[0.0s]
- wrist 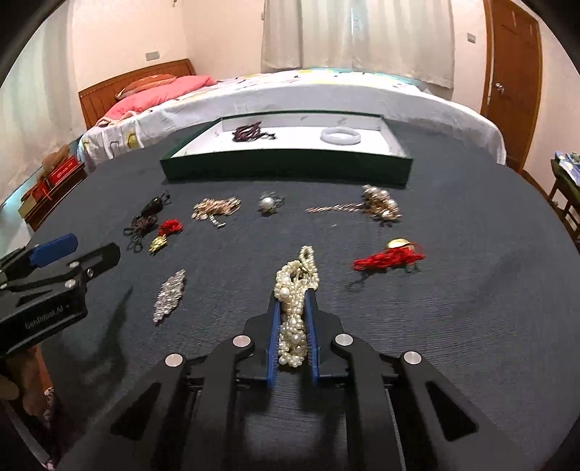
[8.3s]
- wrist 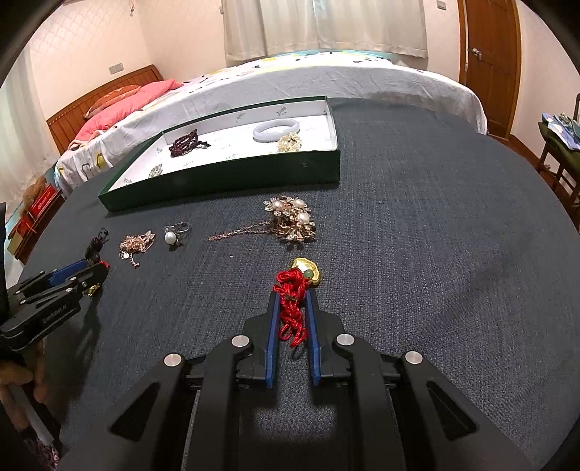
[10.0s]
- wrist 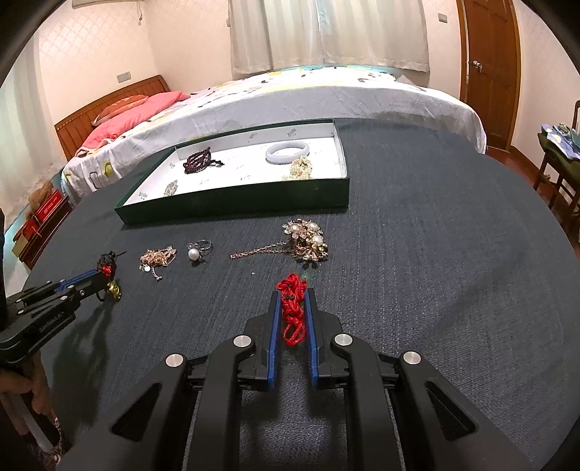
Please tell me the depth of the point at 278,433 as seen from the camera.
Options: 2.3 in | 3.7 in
3.7 in

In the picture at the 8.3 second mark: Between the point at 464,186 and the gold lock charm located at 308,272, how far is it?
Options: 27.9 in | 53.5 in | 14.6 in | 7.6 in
7.6 in

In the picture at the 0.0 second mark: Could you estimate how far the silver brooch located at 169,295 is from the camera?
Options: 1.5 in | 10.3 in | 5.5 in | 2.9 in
5.5 in

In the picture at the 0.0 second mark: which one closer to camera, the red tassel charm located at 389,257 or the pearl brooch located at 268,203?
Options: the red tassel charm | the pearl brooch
the red tassel charm

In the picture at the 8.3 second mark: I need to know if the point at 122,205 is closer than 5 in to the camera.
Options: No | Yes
No

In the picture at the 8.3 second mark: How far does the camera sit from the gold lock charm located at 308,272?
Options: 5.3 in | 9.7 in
5.3 in

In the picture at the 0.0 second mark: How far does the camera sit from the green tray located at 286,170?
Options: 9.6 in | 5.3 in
9.6 in

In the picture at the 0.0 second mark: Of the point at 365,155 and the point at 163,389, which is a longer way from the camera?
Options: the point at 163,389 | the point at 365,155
the point at 365,155

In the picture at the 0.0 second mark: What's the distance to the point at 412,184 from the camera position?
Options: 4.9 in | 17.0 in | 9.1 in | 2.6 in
9.1 in

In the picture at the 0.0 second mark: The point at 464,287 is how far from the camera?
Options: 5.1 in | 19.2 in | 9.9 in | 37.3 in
5.1 in

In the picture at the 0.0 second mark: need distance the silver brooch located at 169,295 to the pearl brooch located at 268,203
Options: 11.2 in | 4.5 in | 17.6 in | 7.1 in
4.5 in

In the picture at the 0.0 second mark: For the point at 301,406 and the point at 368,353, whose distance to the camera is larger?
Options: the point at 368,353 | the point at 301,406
the point at 301,406

